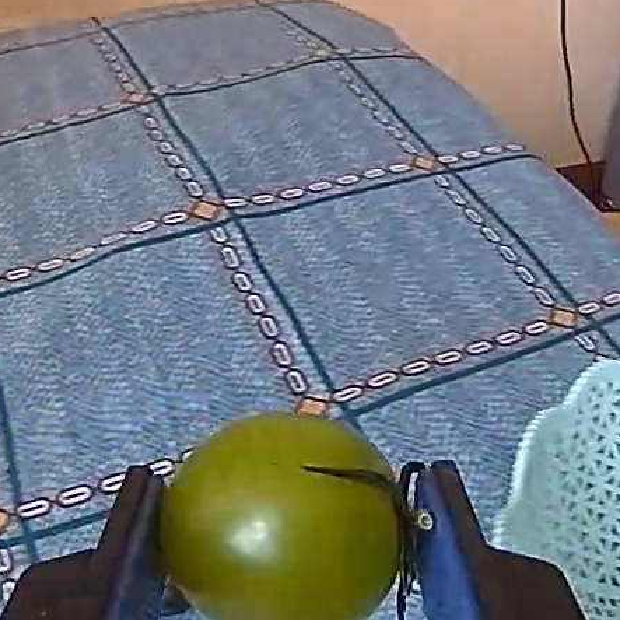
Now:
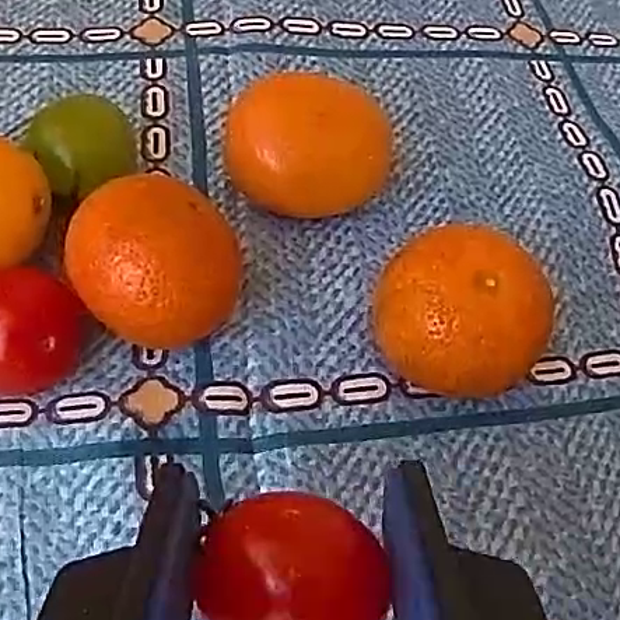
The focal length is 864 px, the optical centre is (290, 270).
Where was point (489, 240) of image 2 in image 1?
out of view
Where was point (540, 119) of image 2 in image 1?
out of view
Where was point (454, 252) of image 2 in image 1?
out of view
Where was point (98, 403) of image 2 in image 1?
out of view
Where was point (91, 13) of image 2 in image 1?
out of view
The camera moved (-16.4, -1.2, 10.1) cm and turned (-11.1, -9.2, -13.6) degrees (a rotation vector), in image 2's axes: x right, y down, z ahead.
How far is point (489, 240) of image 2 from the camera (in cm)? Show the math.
Match in image 1: out of view, so can't triangulate
Depth: about 18.4 cm
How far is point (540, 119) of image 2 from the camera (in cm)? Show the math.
Match in image 1: out of view, so can't triangulate
Depth: about 25.9 cm
